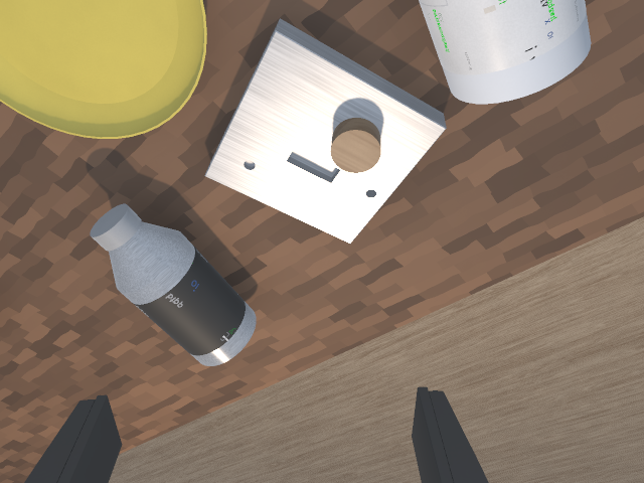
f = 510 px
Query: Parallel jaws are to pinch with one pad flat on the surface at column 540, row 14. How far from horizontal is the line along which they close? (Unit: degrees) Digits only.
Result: 70
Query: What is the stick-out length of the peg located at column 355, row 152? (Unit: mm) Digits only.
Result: 13
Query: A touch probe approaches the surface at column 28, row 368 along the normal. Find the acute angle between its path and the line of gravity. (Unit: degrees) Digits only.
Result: 0
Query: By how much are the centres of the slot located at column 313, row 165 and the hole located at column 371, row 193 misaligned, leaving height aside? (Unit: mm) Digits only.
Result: 40
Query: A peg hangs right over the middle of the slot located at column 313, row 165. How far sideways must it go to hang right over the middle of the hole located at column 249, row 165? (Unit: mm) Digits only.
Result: 39
